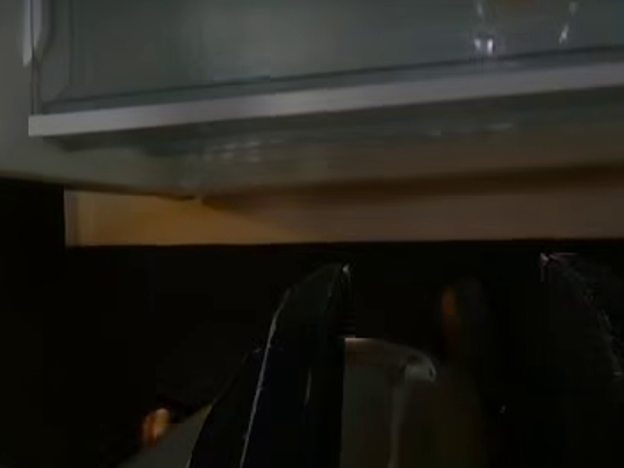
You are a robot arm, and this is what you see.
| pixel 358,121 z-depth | 0.418 metres |
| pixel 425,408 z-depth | 0.364 metres |
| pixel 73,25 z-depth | 0.453 metres |
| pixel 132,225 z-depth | 0.765 metres |
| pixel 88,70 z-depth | 0.458 metres |
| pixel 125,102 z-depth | 0.417 metres |
